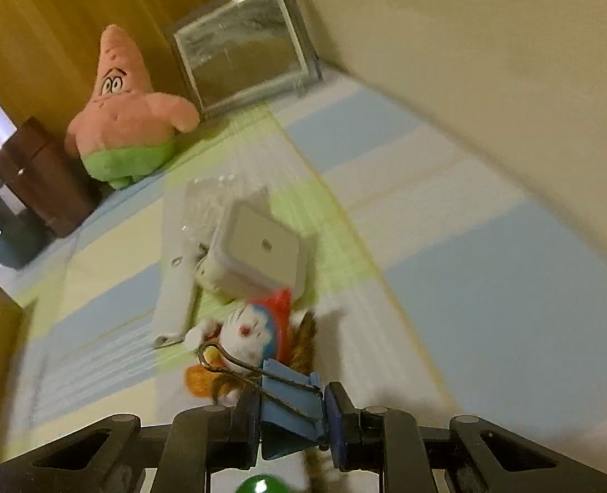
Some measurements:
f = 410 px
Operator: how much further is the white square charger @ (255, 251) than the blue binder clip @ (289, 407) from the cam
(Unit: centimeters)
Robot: 14.8 centimetres more distance.
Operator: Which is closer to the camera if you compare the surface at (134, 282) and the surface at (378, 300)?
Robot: The surface at (378, 300) is closer to the camera.
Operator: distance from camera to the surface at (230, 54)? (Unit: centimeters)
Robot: That's 56.2 centimetres.
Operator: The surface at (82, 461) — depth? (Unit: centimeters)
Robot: 6.9 centimetres or so.
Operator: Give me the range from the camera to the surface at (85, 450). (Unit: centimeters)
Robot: Around 7.1 centimetres.
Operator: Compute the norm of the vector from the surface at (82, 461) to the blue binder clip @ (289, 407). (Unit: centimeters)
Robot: The distance is about 6.4 centimetres.
